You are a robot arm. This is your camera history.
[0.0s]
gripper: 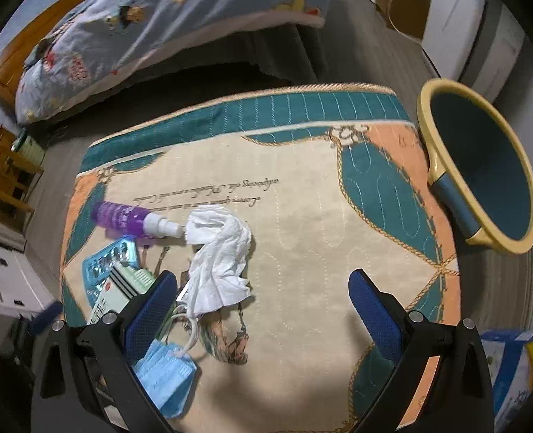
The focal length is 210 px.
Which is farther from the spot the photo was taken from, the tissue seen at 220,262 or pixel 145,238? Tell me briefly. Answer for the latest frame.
Of the two, the tissue seen at 220,262 and pixel 145,238, the farther is pixel 145,238.
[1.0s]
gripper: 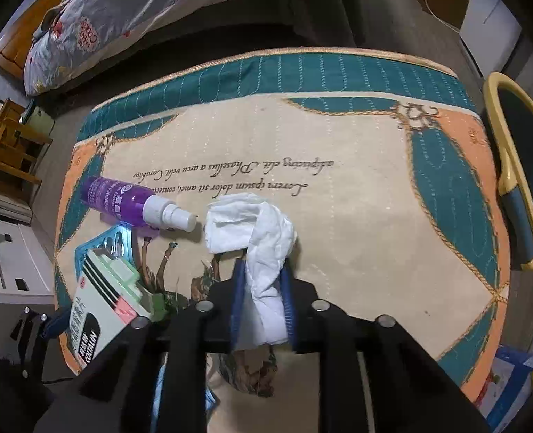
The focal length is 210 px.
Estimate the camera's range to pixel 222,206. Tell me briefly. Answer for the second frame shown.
Relative to the camera, pixel 222,206 sits at a depth of 13.3 cm.
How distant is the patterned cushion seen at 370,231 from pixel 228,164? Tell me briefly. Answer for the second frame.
Straight-line distance, pixel 228,164 to the patterned cushion seen at 370,231: 10.8 cm.
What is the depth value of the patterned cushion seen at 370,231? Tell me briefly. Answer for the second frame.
The depth of the patterned cushion seen at 370,231 is 12.3 cm.
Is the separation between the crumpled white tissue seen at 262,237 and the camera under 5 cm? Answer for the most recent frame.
No
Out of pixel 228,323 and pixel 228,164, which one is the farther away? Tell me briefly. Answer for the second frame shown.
Of pixel 228,323 and pixel 228,164, the more distant from the viewpoint is pixel 228,164.
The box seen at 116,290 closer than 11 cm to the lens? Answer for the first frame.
No
